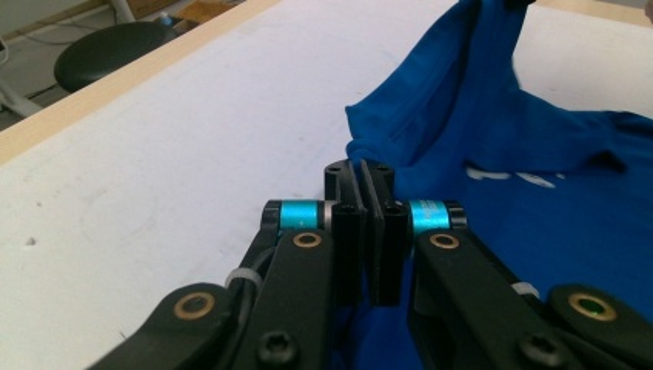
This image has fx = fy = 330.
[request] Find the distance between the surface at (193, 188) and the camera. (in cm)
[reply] about 23.8 cm
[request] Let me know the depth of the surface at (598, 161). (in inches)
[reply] about 9.1 in
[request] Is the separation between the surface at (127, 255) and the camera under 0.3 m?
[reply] yes
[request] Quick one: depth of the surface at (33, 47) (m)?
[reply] about 1.715 m
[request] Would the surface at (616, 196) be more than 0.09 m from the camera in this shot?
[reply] yes
